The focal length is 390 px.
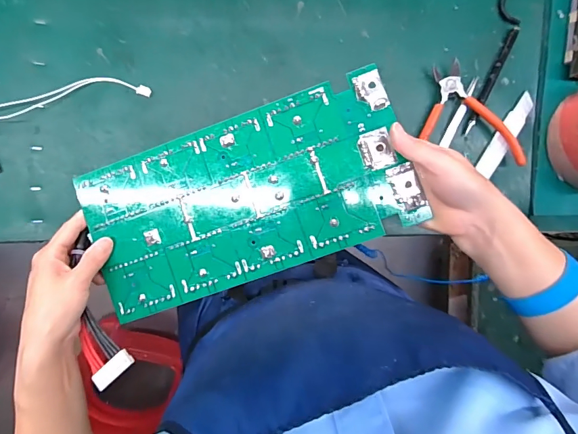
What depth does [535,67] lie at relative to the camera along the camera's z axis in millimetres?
481

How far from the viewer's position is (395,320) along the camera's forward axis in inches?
10.28

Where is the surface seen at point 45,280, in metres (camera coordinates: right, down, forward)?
(-0.196, 0.051, 0.300)

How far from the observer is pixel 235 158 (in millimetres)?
339

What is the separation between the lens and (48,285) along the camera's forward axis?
0.982ft

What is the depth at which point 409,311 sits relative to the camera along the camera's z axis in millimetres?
276

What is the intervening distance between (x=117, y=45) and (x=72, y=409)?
0.364 metres

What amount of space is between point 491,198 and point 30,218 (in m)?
0.461

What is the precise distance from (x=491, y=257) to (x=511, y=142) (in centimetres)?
21.4

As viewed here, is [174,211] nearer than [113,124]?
Yes

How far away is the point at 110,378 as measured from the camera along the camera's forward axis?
32.2 centimetres

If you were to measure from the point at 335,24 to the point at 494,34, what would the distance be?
191 millimetres

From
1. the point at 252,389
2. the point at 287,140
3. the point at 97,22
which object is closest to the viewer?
the point at 252,389

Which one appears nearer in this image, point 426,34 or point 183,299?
point 183,299

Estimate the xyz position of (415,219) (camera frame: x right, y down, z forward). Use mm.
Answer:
(104, 1, 337)

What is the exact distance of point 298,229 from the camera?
0.341 metres

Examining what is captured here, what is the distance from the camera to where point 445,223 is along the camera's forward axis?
32.7cm

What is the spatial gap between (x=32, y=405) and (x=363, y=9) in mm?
505

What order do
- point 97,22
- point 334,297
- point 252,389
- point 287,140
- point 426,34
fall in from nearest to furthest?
point 252,389 → point 334,297 → point 287,140 → point 97,22 → point 426,34

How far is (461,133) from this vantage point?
481 millimetres

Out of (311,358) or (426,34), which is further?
(426,34)

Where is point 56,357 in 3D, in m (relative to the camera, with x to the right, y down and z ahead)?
(-0.188, 0.112, 0.307)

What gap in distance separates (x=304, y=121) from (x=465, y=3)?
287 mm
